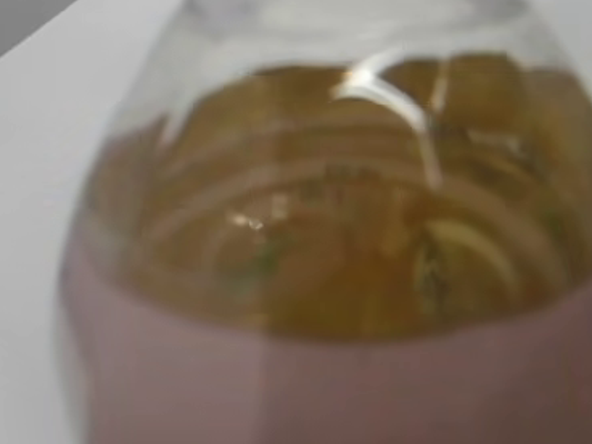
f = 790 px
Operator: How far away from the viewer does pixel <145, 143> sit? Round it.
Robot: about 41 centimetres
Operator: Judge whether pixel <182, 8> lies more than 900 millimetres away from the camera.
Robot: no
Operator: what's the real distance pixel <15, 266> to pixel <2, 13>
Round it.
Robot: about 29 centimetres
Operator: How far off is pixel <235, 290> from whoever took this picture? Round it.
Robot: about 32 centimetres
